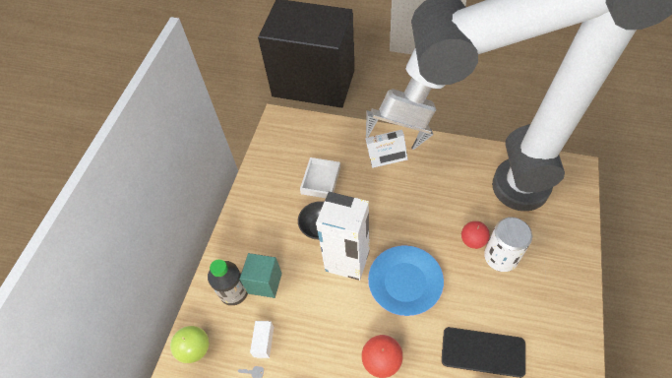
**Question:** Of the tray at [320, 177] and the box at [262, 339], which one is farther from the camera?
**Answer:** the tray

**Question:** Of the spot at pixel [588, 4] and the spot at pixel [432, 280], which one is farther from the camera?
**Answer:** the spot at pixel [432, 280]

**Question:** Of the spot at pixel [469, 369] and the spot at pixel [538, 4], which one is farther from the camera?
**Answer:** the spot at pixel [469, 369]

**Question:** Of the spot at pixel [36, 45] and the can at [508, 244], which one is farther from the camera?
**Answer:** the spot at pixel [36, 45]

**Question:** Depth of the block at [261, 275] from the viewer?
**Answer:** about 97 cm

**Question:** distance camera the spot at pixel [325, 256]
**Answer:** about 99 cm

**Question:** Is the spot at pixel [331, 271] less than 50 cm out from the lens?
**Answer:** no

